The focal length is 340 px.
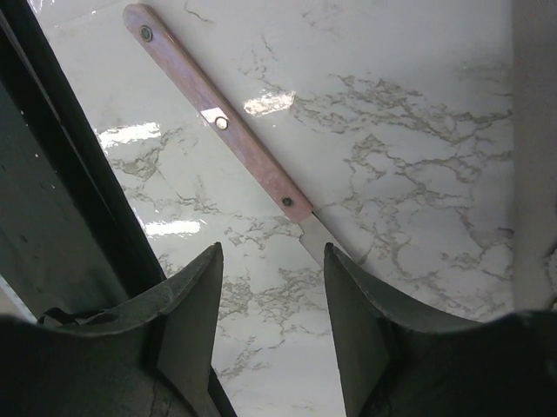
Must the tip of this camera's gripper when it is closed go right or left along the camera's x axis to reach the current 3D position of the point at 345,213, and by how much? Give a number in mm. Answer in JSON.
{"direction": "right", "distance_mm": 35}

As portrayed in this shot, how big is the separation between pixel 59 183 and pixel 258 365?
0.594 feet

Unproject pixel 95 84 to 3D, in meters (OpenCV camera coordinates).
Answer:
(-0.088, -0.060, 0.163)

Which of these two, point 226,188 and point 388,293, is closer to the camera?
point 388,293

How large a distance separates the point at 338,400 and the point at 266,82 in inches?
8.81

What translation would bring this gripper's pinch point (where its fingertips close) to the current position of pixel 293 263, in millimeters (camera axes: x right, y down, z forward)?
(11, 9, 40)

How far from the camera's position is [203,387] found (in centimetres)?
11.0

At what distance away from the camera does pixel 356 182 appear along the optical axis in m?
0.154

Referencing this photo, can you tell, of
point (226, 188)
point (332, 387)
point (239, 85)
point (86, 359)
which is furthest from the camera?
point (332, 387)

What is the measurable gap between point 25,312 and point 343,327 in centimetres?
30.2

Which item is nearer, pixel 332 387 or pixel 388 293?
pixel 388 293

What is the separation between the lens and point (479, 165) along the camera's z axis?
0.447 feet

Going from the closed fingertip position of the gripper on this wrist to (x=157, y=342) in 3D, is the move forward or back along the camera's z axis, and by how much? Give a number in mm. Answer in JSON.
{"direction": "back", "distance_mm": 80}

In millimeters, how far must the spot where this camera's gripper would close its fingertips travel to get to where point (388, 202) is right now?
58

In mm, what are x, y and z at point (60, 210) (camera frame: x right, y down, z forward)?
(-137, 1, 214)

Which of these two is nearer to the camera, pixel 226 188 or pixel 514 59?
pixel 514 59

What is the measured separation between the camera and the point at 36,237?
23.2 cm

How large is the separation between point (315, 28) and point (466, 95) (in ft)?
0.201

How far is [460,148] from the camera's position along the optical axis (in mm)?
135

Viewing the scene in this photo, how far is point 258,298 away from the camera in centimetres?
21.1

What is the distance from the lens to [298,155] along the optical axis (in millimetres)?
155

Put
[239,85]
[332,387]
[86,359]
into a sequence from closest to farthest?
[86,359] → [239,85] → [332,387]

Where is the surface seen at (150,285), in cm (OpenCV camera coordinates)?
(-8.9, 5.4, 23.9)

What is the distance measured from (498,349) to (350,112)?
11.5 cm

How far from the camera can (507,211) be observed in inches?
5.61

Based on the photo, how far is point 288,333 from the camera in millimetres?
221

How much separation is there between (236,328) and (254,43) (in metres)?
0.179
